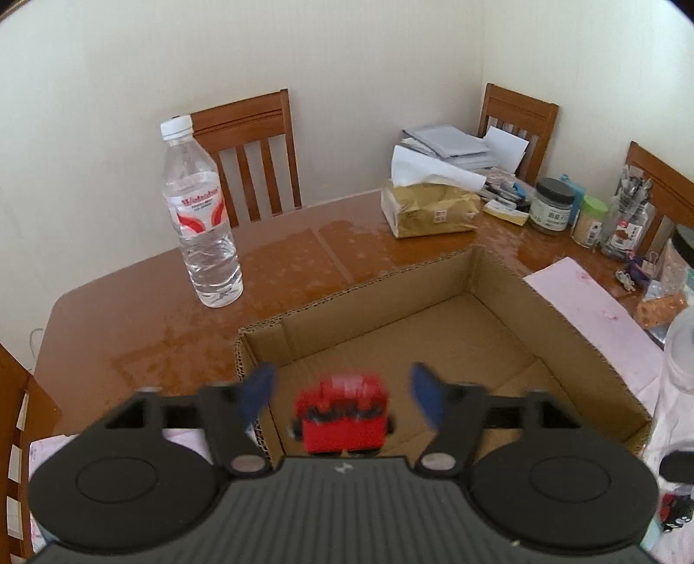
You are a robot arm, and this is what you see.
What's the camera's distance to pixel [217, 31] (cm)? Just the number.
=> 70.3
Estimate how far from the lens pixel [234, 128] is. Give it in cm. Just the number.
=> 88.9
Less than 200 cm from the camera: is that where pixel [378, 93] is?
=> Yes
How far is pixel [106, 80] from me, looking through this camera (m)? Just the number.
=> 0.632
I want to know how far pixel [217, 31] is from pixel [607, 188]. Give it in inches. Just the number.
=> 55.0
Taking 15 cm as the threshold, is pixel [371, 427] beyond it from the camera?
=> No
